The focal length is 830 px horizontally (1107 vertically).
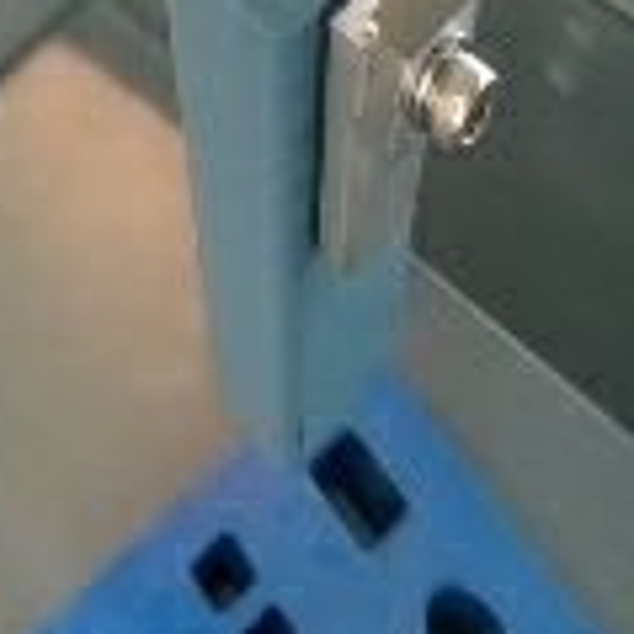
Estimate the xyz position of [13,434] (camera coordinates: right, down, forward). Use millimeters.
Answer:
(-163, 47, 433)

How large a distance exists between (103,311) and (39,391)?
0.051 meters

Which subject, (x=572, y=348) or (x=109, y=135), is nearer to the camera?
(x=572, y=348)

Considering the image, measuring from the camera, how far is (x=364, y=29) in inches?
4.32

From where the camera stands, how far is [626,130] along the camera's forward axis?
1.322 ft

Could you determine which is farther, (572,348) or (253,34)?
(572,348)

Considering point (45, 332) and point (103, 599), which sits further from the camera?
point (45, 332)

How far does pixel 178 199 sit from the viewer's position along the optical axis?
50.9 centimetres

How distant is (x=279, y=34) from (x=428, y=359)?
377 mm

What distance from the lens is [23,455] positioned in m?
0.429

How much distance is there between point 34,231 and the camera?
0.490 meters

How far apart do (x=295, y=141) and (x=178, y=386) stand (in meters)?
0.343

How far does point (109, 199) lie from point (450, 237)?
0.675 ft

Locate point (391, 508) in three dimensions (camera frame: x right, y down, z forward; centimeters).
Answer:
(3.5, 6.9, 40.0)

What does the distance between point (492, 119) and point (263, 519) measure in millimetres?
198

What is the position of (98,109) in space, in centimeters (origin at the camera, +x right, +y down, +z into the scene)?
(-14.3, -10.2, 53.6)

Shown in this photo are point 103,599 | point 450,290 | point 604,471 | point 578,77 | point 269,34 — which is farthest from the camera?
point 450,290

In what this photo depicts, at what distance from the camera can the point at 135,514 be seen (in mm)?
421

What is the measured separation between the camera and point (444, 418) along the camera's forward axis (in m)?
0.463

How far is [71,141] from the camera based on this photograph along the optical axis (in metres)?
0.522

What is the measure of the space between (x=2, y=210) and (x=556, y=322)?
1.075 feet

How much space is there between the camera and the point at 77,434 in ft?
1.433

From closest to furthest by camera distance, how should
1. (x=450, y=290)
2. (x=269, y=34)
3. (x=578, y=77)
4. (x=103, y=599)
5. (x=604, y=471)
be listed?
(x=269, y=34), (x=103, y=599), (x=578, y=77), (x=604, y=471), (x=450, y=290)
